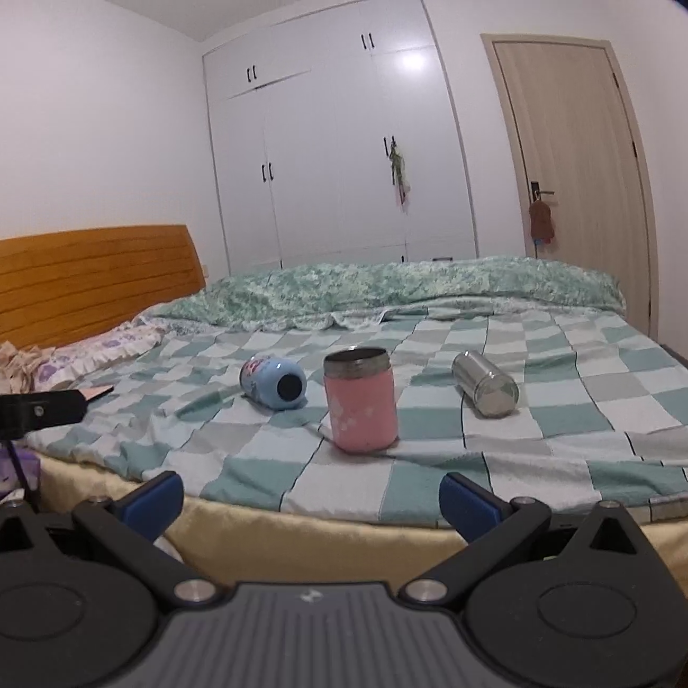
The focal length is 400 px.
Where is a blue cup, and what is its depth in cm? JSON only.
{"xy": [273, 382], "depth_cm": 61.7}
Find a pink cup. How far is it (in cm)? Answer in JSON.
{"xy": [360, 404], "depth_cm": 43.9}
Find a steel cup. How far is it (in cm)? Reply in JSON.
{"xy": [485, 384], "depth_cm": 48.3}
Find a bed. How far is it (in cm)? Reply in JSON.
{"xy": [576, 370], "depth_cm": 55.8}
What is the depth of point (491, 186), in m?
1.904
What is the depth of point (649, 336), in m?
1.762
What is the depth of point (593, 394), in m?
0.469
